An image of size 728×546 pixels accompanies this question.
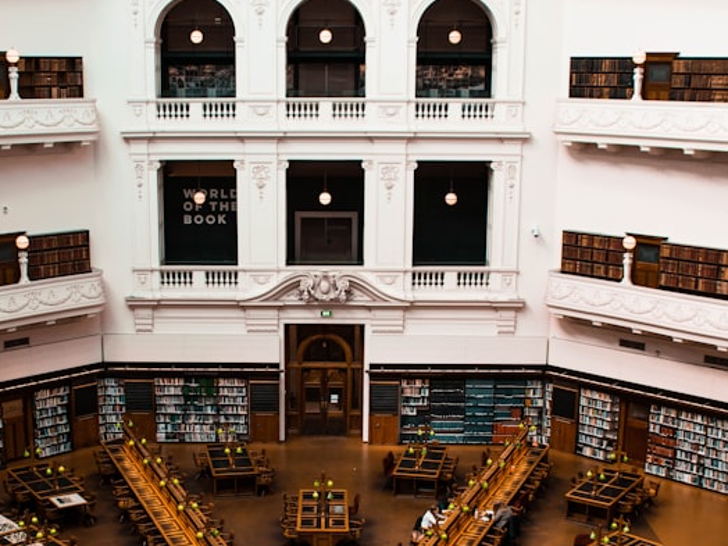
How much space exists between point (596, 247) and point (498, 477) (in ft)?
19.4

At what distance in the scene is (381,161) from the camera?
26.7 meters

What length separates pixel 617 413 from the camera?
2650 cm

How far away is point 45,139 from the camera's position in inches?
985

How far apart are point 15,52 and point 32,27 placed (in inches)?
38.5

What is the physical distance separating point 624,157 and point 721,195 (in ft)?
8.09

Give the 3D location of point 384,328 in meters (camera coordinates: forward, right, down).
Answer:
(27.14, 0.48, 1.35)

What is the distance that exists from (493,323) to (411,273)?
92.1 inches

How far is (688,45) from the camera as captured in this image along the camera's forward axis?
81.1 feet

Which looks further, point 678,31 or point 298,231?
point 298,231

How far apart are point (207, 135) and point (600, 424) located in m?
11.6

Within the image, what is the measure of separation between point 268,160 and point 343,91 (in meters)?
3.70

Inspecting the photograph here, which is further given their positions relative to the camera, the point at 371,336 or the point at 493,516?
the point at 371,336

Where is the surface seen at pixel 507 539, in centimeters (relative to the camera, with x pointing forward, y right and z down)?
(2244, 290, 539)

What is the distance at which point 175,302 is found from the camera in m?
26.8

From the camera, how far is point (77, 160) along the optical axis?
86.1ft

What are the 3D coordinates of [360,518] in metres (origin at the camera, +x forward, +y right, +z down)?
(23.04, -0.07, 5.11)

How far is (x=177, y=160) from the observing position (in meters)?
26.8

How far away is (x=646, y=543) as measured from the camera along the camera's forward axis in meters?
21.0

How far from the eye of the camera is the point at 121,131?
26337mm

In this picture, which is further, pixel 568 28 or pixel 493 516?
pixel 568 28
